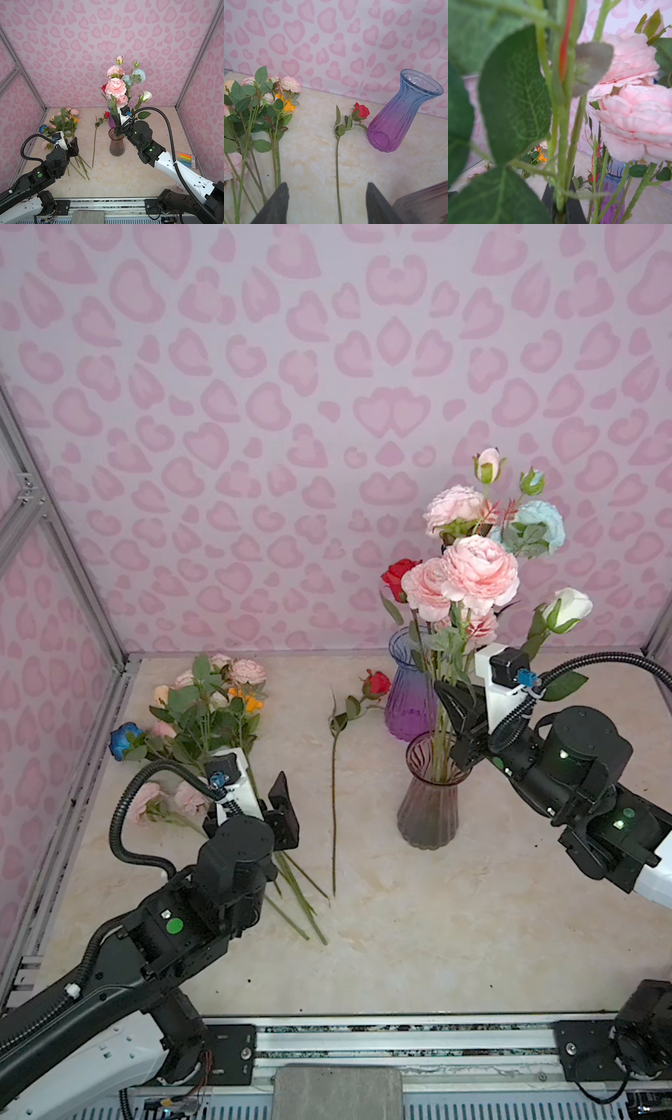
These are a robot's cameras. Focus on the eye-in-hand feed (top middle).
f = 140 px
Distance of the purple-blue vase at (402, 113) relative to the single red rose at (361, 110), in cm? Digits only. 15.1
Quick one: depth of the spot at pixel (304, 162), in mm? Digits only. 366
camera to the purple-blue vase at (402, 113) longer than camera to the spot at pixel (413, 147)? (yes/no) No.
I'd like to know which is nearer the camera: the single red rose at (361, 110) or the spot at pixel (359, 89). single red rose at (361, 110)
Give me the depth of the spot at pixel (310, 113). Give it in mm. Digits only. 495
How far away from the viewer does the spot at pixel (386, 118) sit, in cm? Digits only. 41.8
